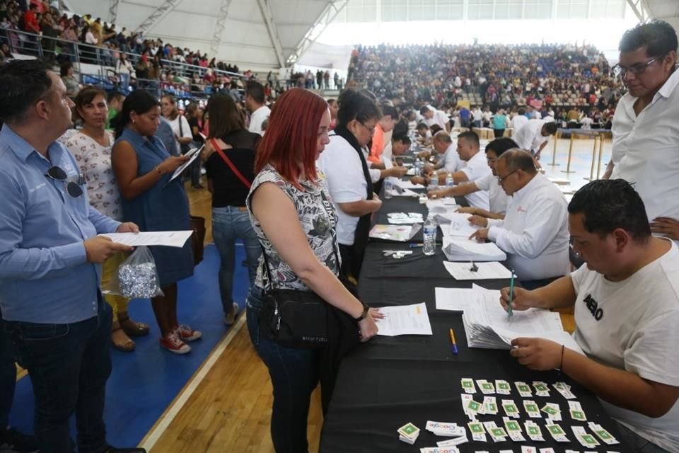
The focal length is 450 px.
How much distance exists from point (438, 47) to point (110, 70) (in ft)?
65.0

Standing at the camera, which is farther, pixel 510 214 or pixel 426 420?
pixel 510 214

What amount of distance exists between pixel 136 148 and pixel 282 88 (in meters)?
19.3

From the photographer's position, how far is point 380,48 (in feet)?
81.6

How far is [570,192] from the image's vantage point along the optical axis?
773 centimetres

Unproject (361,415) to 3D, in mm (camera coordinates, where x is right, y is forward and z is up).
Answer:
(53, 1123, -468)

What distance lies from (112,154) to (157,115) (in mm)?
305

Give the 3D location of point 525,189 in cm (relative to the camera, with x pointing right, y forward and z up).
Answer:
(106, 257, 21)

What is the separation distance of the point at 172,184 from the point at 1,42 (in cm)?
749

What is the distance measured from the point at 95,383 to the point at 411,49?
85.4 ft

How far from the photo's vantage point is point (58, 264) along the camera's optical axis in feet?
4.47

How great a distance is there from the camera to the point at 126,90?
910 cm

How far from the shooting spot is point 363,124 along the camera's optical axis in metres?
2.50

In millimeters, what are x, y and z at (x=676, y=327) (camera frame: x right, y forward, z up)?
(841, 1132, -251)

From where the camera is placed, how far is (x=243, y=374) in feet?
8.54

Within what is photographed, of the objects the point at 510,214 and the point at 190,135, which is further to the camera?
the point at 190,135

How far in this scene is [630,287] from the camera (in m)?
1.28

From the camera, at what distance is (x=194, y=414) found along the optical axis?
2.25 meters

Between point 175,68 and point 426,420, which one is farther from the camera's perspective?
point 175,68

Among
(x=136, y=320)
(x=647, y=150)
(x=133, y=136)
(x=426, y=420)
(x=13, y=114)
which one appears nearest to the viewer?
(x=426, y=420)

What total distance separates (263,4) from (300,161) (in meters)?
22.6

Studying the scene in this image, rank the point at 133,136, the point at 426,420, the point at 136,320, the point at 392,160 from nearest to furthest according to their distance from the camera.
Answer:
the point at 426,420 < the point at 133,136 < the point at 136,320 < the point at 392,160

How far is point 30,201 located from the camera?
1362 millimetres
